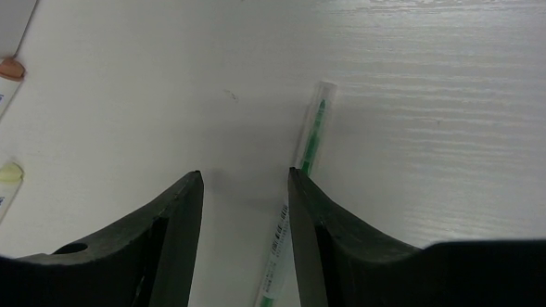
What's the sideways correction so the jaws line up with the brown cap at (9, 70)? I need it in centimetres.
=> 12.2 centimetres left
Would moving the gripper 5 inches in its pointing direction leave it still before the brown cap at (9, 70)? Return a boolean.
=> false
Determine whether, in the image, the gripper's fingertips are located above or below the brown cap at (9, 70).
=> below
